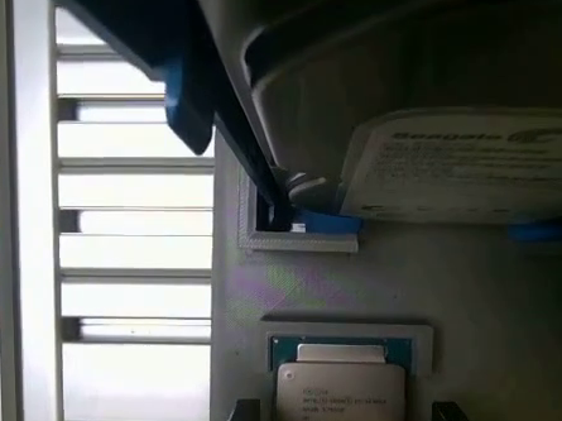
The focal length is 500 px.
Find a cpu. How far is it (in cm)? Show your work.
Location: (340, 417)
Edge pixels: (274, 409), (405, 412)
Size in the image = √((405 - 274)² + (412 - 409)²) = 131 px
True size ≈ 4.3 cm
Distance = focal length × true size / size in the image = 500 × 4.3 / 131 = 16.4 cm
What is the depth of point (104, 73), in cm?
17.8
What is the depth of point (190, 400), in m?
0.18
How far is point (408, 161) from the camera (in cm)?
7.2
